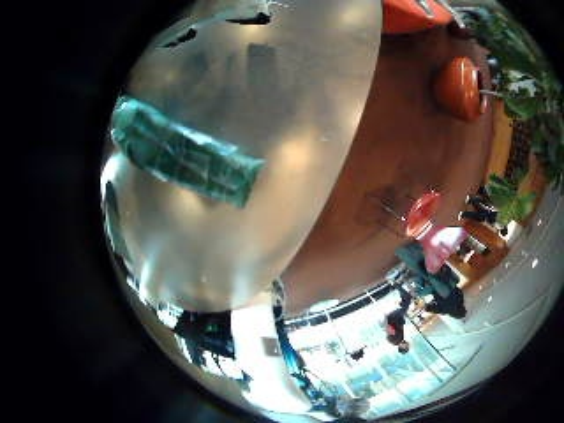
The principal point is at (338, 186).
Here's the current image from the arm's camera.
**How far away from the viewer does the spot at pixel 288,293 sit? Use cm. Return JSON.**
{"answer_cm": 141.5}

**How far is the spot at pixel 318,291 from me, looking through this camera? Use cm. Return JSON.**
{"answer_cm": 165.3}

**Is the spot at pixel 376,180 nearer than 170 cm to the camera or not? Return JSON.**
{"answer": true}

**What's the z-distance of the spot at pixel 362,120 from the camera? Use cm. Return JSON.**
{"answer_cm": 87.7}

